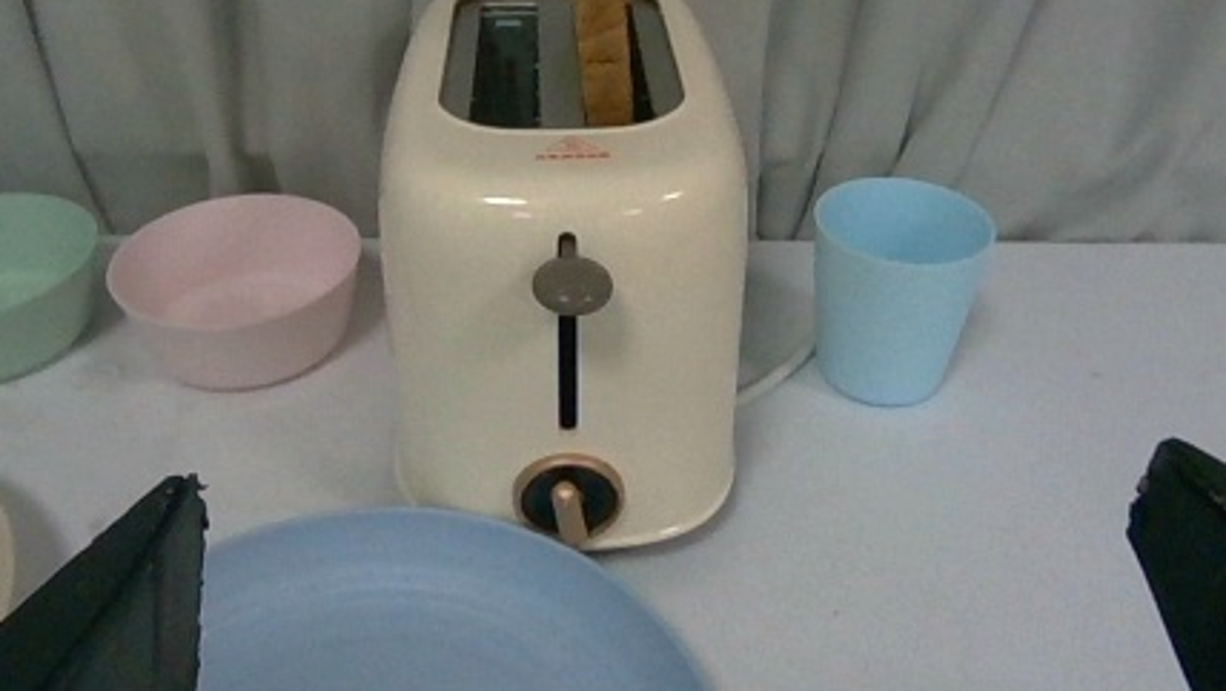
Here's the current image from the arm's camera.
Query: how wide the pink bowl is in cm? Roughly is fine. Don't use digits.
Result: Eleven centimetres
